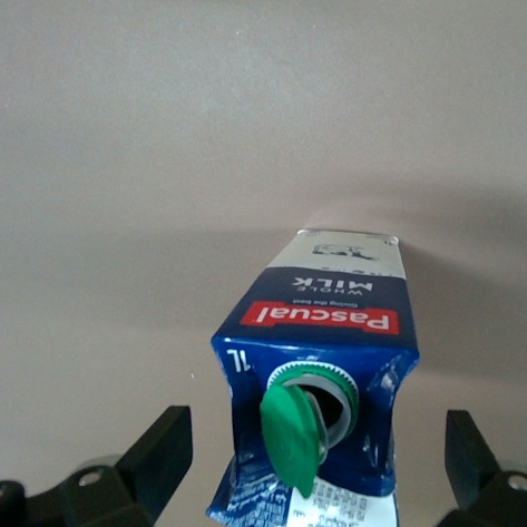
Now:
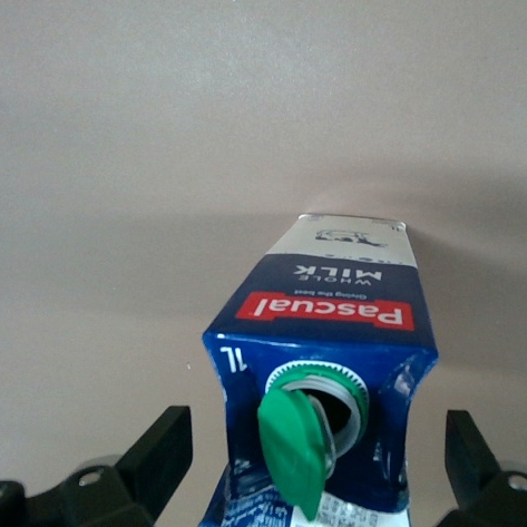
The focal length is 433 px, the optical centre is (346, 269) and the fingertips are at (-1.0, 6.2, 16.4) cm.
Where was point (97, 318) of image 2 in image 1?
[103, 328]
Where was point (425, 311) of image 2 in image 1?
[410, 317]
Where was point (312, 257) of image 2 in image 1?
[309, 270]
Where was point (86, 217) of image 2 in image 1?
[95, 233]
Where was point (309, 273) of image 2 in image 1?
[306, 284]
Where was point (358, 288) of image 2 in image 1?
[350, 297]
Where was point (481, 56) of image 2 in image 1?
[467, 83]
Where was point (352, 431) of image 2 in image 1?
[343, 424]
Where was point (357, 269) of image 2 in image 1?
[350, 280]
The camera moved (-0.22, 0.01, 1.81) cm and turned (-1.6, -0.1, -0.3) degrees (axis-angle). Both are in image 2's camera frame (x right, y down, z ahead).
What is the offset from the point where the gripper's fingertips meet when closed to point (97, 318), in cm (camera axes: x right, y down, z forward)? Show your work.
Same point in image 1: (103, 328)
Lens distortion: small
Corrected for the turn = (103, 328) rotated by (1.6, 0.1, 0.3) degrees = (105, 314)
Parallax in x = 105 − 97 = 8 px, too small to triangulate
Depth ≈ 34.4 cm
Right of the camera ≈ -20.0 cm
Down from the camera ≈ 3.9 cm
Offset = (right, down, depth) − fingertips = (-20.0, 3.9, 34.4) − (-1.0, 6.2, 16.4) = (-19.0, -2.3, 18.0) cm
Between the fingers? no
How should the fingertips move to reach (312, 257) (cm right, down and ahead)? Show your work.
Same point in image 1: (309, 270)
Lens distortion: small
Corrected for the turn = (309, 270) rotated by (1.6, 0.1, 0.3) degrees = (310, 258)
Parallax in x = 310 − 312 = -2 px, too small to triangulate
Depth ≈ 19.6 cm
Right of the camera = (x − centre x) × depth ÷ focal length = (312 − 346) × 19.6 ÷ 433 = -1.5 cm
Down from the camera = (y − centre y) × depth ÷ focal length = (257 − 269) × 19.6 ÷ 433 = -0.5 cm
Offset = (right, down, depth) − fingertips = (-1.5, -0.5, 19.6) − (-1.0, 6.2, 16.4) = (-0.5, -6.7, 3.2) cm
Between the fingers? no
